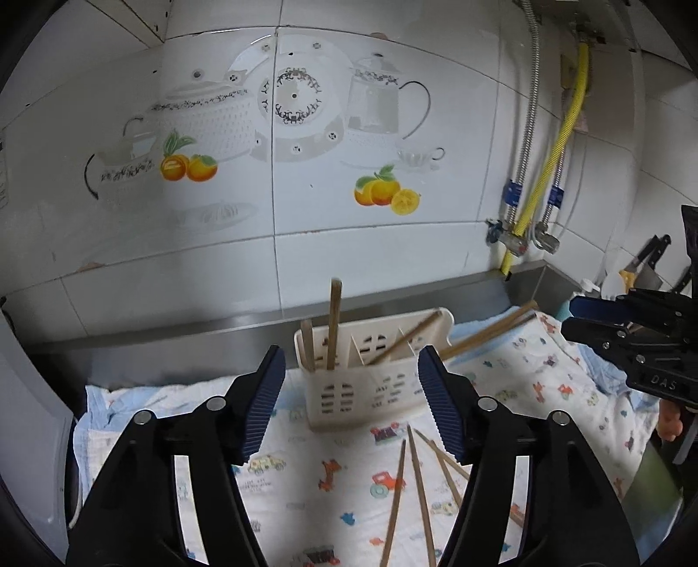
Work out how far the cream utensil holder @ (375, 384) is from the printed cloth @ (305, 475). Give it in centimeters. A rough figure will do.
15 cm
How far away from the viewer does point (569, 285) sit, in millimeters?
495 mm
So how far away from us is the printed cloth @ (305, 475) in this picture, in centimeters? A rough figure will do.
27 cm
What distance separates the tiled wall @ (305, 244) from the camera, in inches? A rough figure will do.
13 in
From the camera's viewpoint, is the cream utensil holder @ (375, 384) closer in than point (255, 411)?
nope
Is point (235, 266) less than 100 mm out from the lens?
nope
